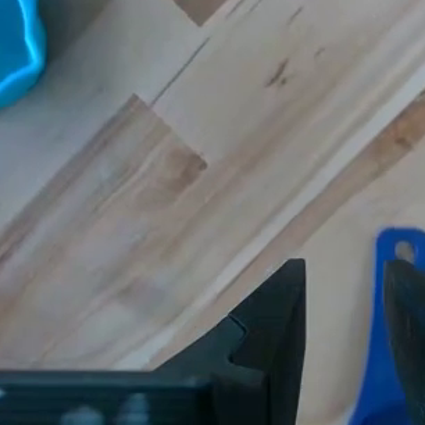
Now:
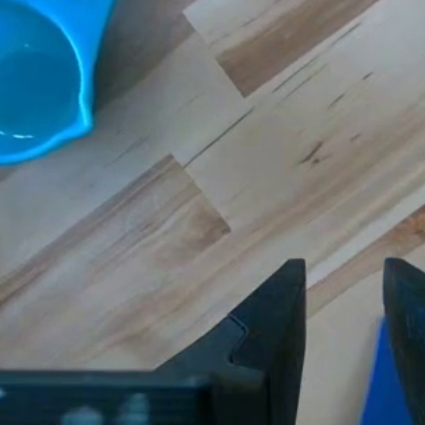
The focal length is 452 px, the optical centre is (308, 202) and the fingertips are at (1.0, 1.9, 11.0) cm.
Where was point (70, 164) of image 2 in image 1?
[35, 118]
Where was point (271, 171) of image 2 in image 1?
[239, 98]
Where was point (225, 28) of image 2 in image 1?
out of view
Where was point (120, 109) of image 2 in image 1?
[76, 56]
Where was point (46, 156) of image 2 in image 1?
[5, 103]
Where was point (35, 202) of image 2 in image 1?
[7, 161]
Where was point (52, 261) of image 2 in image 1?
[34, 219]
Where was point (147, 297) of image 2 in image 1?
[134, 247]
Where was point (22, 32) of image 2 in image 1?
out of view
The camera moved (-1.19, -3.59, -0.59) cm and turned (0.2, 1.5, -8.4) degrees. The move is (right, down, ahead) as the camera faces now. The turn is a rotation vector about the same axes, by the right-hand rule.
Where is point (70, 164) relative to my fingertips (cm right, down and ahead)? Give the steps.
Match in image 1: (35, 118)
Lens distortion: small
With the camera's turn undone = (35, 118) rotated by (-0.2, -1.5, 8.4) degrees = (34, 78)
Shift in y = 78 - 164 = -86 px
Pixels from centre = 78 - 202 = -124 px
Depth = (focal length * move down - pixels from centre * move ahead) / shift = (452 * (-3.59) - (-124) * (-0.59)) / (-86) = (-1622.68 - 73.16) / (-86) = -1695.84 / (-86) = 19.7 cm
Right of the camera = (x - centre x) * depth / focal length = (70 - 308) * 19.7 / 452 = -10.4 cm
Down from the camera = (y - centre y) * depth / focal length = (164 - 202) * 19.7 / 452 = -1.7 cm
Offset = (right, down, depth) - fingertips = (-10.4, -1.7, 19.7) - (1.0, 1.9, 11.0) = (-11.4, -3.6, 8.7) cm
Is that point where the fingertips would close? no
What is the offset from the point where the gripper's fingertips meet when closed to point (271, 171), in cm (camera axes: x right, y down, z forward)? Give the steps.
Match in image 1: (239, 98)
Lens distortion: small
With the camera's turn undone = (239, 98) rotated by (-0.2, -1.5, 8.4) degrees = (243, 89)
Shift in y = 89 - 171 = -82 px
Pixels from centre = 89 - 202 = -113 px
Depth = (focal length * move down - pixels from centre * move ahead) / shift = (452 * (-3.59) - (-113) * (-0.59)) / (-82) = (-1622.68 - 66.67) / (-82) = -1689.35 / (-82) = 20.6 cm
Right of the camera = (x - centre x) * depth / focal length = (271 - 308) * 20.6 / 452 = -1.7 cm
Down from the camera = (y - centre y) * depth / focal length = (171 - 202) * 20.6 / 452 = -1.4 cm
Offset = (right, down, depth) - fingertips = (-1.7, -1.4, 20.6) - (1.0, 1.9, 11.0) = (-2.7, -3.3, 9.6) cm
Is that point where the fingertips would close? no
